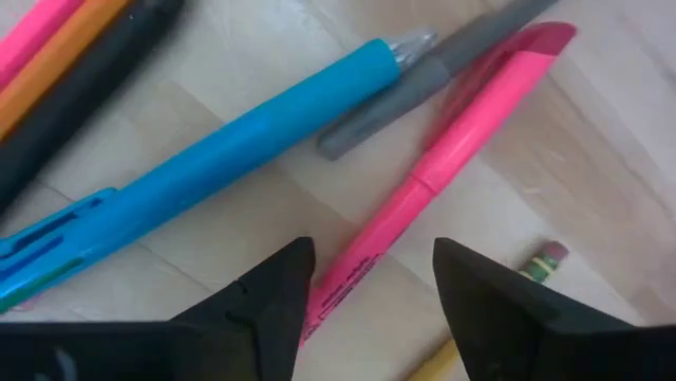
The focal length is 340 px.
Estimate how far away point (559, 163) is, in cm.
10.7
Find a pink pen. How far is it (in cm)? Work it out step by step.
Position in the image: (518, 64)
Edges: (309, 296), (552, 22)
Size in pixels = √((552 − 309)² + (296 − 22)²) = 366 px
Real size ≈ 10.3 cm
Distance from the camera = focal length × real size / size in pixels = 340 × 10.3 / 366 = 9.6 cm
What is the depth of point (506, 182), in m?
0.10
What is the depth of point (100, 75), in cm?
7.8
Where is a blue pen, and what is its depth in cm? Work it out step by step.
Position in the image: (61, 245)
Edges: (200, 141), (224, 186)
Size in pixels = √((224 − 200)² + (186 − 141)²) = 51 px
Real size ≈ 1.2 cm
Distance from the camera = focal length × real size / size in pixels = 340 × 1.2 / 51 = 8.0 cm
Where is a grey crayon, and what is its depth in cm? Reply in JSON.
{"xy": [433, 73], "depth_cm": 9.1}
